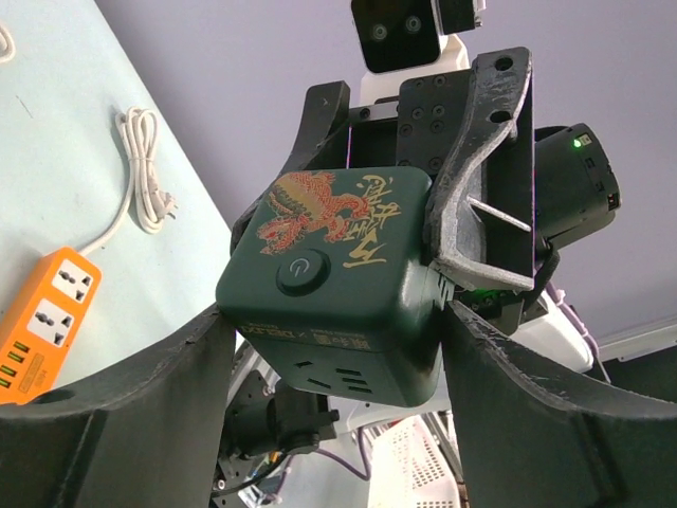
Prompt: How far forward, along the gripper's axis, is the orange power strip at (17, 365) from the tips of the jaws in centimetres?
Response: 7.9cm

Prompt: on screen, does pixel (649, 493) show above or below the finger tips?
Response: below

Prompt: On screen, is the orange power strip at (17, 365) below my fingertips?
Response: yes

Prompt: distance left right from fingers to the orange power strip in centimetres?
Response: left by 25.5cm

